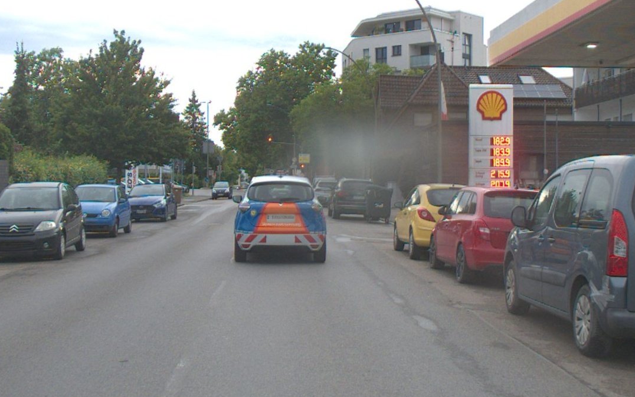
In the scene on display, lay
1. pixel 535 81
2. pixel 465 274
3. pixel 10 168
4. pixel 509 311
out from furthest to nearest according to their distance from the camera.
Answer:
pixel 535 81, pixel 10 168, pixel 465 274, pixel 509 311

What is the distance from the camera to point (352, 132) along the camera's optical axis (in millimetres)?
71407

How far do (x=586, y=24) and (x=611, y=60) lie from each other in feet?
23.3

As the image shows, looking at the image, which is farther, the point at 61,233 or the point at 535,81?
the point at 535,81

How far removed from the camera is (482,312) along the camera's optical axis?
11.2 m

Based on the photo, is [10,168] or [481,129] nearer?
[10,168]

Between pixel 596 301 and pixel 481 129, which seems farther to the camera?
pixel 481 129

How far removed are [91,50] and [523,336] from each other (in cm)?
4482

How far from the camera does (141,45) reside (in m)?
52.9

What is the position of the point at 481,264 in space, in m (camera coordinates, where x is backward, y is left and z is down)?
(-14.04, -2.40, 0.92)

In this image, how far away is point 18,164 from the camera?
29514 millimetres

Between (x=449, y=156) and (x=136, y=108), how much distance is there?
17.7 m

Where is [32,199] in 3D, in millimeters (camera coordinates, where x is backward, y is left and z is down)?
(-20646, 6211, 29)

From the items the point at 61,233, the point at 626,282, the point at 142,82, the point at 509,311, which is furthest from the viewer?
the point at 142,82

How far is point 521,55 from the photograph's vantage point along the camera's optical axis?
2926 centimetres

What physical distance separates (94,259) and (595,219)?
41.2ft

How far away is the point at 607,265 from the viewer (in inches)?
327

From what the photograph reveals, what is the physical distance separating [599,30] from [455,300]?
47.9 ft

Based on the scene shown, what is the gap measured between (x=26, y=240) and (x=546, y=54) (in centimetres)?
1736

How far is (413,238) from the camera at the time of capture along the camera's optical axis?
19045mm

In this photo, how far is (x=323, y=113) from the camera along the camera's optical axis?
72.6 metres

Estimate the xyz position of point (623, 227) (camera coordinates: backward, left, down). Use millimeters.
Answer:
(-8115, -2582, 238)

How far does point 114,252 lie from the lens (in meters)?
20.9
